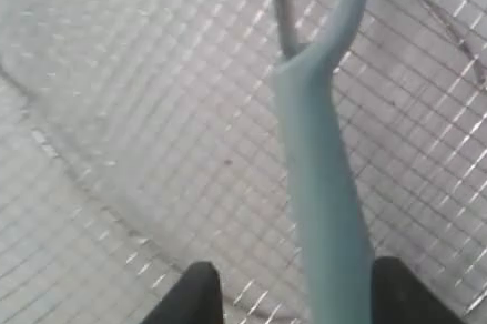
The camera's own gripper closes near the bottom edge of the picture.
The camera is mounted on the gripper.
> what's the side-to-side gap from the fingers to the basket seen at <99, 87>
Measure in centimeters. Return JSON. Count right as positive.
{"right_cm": -6.7}
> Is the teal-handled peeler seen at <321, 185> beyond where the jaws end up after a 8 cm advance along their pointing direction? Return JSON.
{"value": false}
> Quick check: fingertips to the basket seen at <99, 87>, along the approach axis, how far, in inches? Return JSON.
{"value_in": 3.7}
